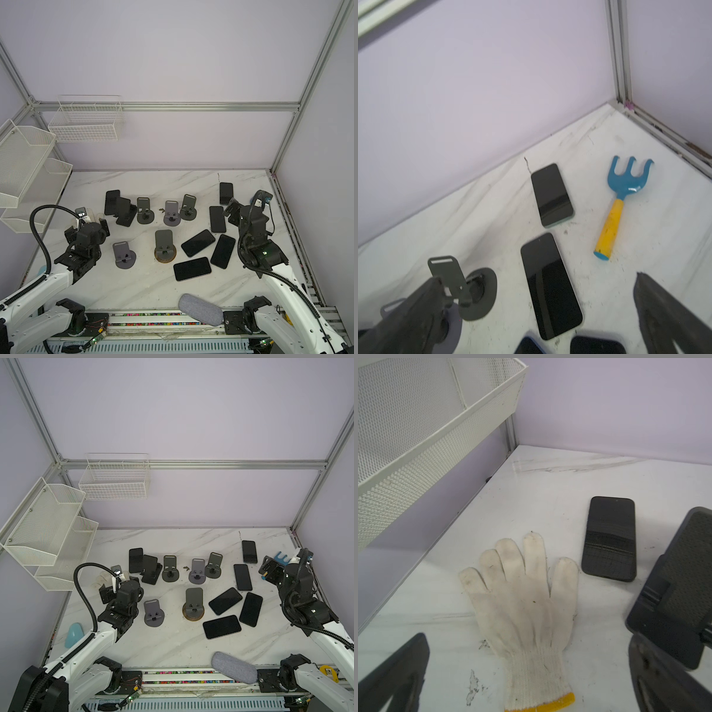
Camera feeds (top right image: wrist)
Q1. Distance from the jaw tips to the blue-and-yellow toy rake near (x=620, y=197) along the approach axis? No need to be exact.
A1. 10 inches

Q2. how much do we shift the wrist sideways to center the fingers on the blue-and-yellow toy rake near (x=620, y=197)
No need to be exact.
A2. right 6 inches

